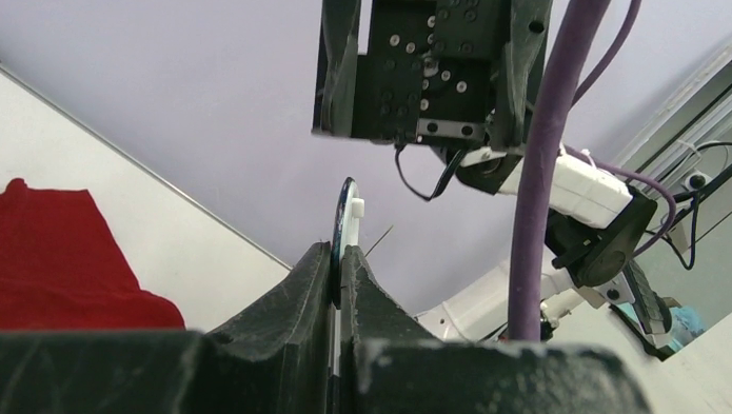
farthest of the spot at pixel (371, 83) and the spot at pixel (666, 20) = spot at pixel (666, 20)
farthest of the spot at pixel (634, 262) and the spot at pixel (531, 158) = spot at pixel (634, 262)
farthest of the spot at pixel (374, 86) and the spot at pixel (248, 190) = spot at pixel (248, 190)
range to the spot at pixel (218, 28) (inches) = 27.9
